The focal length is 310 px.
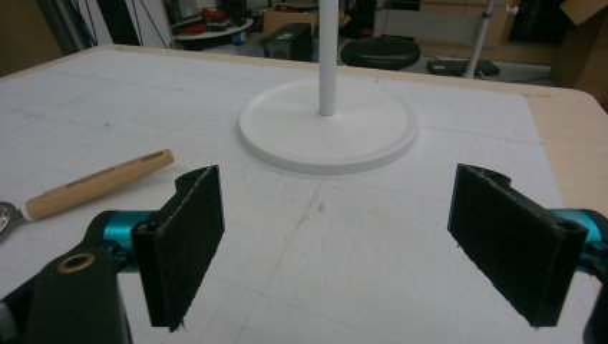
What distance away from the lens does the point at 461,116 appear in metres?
0.375

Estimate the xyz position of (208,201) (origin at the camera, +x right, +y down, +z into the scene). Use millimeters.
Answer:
(-28, 9, 91)

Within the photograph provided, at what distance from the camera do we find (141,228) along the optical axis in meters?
0.065

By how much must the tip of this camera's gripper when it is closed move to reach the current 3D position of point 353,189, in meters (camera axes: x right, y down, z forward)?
(0.035, 0.010, 0.166)

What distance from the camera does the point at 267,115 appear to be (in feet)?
1.214

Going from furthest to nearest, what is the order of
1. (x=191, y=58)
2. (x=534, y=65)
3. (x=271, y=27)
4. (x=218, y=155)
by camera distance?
(x=271, y=27) → (x=534, y=65) → (x=191, y=58) → (x=218, y=155)

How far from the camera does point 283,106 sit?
0.387 meters

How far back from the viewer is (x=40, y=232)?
0.251 m

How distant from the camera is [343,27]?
2829mm

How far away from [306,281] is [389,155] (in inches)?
6.07

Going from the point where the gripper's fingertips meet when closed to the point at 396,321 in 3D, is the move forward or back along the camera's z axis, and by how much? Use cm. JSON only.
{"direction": "forward", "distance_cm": 7.2}

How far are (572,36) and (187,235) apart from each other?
249.3cm

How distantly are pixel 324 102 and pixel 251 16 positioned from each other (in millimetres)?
3307

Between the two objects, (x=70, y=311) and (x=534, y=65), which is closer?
(x=70, y=311)

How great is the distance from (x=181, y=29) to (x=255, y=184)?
118.37 inches

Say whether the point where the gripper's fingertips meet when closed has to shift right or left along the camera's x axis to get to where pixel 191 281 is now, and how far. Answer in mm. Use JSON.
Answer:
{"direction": "left", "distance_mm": 37}

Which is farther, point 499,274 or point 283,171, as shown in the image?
point 283,171

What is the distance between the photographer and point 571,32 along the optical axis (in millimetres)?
1840

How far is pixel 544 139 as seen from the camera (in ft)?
1.091

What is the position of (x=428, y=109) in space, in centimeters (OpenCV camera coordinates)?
(15.6, -7.8, 39.0)

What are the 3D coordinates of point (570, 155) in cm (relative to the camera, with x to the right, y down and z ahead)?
(26.6, -1.6, 30.9)

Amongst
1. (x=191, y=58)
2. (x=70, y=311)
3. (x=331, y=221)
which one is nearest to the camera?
(x=70, y=311)

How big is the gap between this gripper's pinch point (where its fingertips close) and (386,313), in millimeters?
118

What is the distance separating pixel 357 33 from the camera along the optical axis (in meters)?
2.861

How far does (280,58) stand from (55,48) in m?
1.266

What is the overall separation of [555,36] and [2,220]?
8.988ft

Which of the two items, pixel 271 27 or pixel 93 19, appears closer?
pixel 93 19
